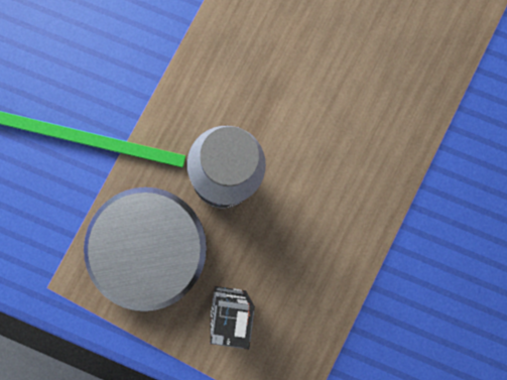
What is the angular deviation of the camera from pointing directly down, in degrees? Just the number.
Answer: 6
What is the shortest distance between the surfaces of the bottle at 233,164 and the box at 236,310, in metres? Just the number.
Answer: 0.058
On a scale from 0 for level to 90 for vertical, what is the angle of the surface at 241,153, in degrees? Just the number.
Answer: 0
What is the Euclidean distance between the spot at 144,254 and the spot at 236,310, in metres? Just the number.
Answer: 0.077
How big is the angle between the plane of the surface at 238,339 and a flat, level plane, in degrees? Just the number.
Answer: 0
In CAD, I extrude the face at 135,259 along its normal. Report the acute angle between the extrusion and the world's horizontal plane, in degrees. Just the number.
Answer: 90
